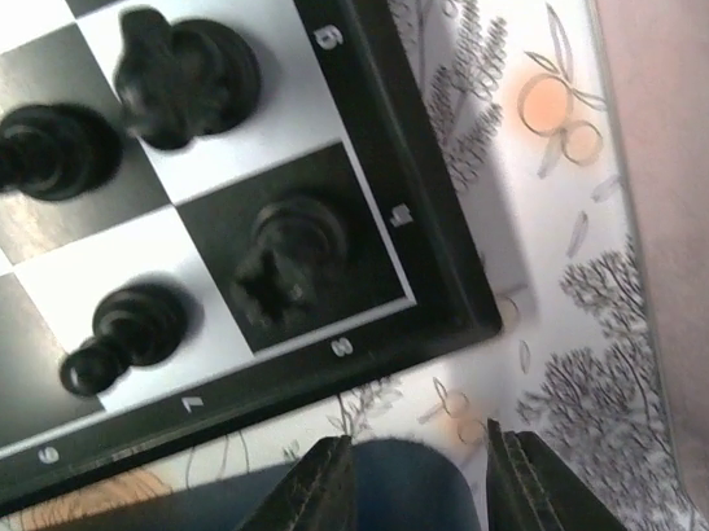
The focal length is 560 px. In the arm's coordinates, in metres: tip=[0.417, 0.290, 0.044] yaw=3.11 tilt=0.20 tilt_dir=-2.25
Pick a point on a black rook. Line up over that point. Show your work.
Black rook: at (288, 257)
Where the gripper would land: (417, 372)
Gap right in the picture ≈ -0.024 m
Gap up in the picture ≈ 0.033 m
Picture right, in the arm's axes = (cos(yaw), sin(yaw)) = (cos(3.11), sin(3.11)) = (-1.000, 0.032)
Picture up, in the arm's axes = (-sin(yaw), cos(yaw)) = (-0.032, -1.000)
Move = gap right × picture right + gap up × picture up = -0.024 × (-1.000, 0.032) + 0.033 × (-0.032, -1.000) = (0.023, -0.034) m
New position = tip + move = (0.417, 0.290) + (0.023, -0.034) = (0.440, 0.256) m
Length of the move = √(0.023² + (-0.034)²) = 0.041 m
Already lined up (within 0.02 m)? 0.041 ≥ 0.02, so no
